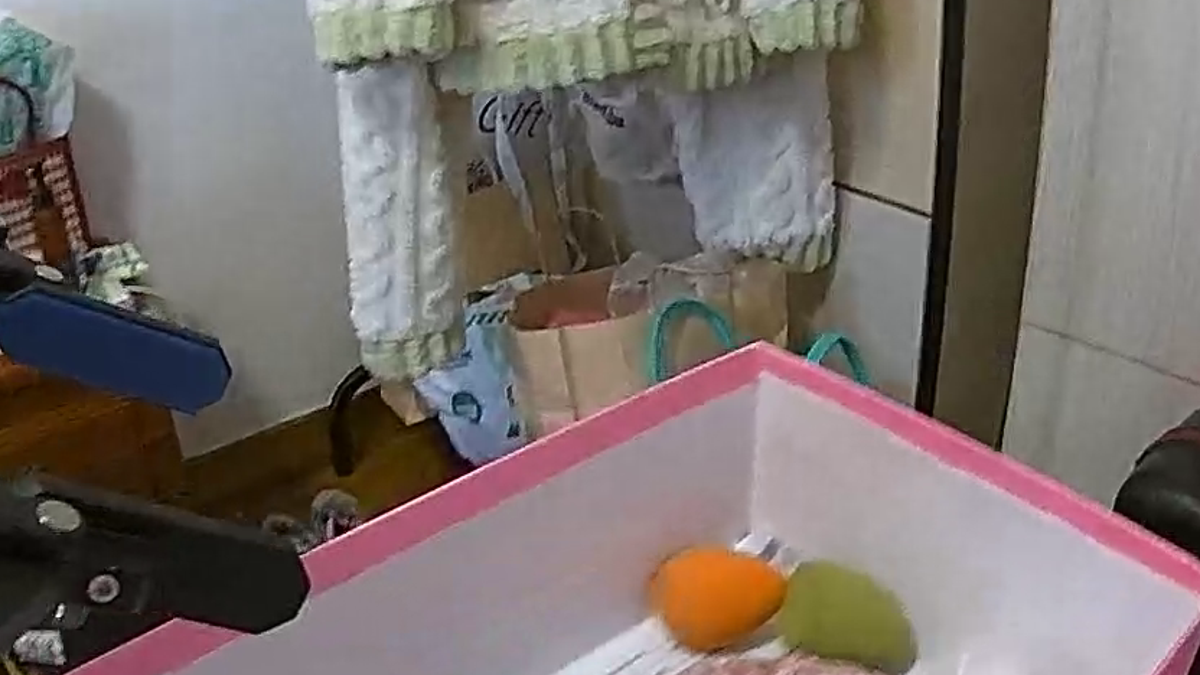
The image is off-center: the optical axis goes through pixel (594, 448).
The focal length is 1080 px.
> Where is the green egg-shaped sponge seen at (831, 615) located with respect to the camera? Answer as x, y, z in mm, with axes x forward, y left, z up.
[394, -75, -50]
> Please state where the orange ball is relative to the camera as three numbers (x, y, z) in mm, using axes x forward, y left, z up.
[413, -32, -44]
